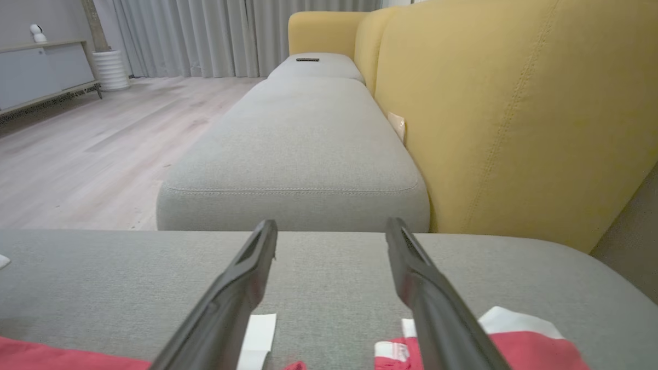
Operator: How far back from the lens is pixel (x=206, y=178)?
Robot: 52.4 centimeters
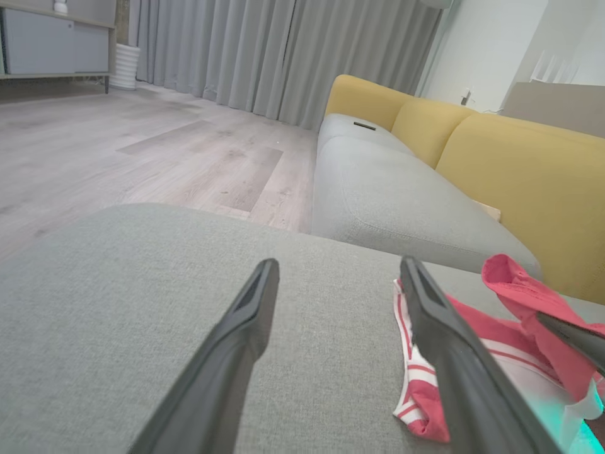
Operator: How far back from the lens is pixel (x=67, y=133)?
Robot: 164.1 centimeters
